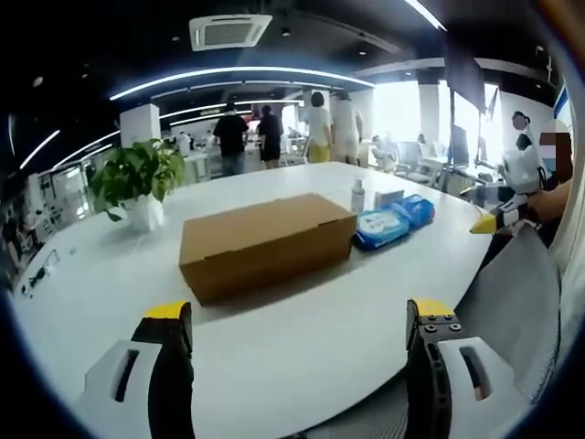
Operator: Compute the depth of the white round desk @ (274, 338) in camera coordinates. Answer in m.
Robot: 0.217
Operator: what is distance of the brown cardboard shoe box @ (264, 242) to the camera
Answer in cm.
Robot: 26.6
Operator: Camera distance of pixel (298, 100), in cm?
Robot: 587.3
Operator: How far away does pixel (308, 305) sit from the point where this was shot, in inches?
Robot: 10.6
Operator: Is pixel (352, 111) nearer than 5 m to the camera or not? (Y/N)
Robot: Y
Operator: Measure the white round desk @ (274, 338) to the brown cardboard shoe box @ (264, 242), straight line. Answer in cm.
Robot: 13.5
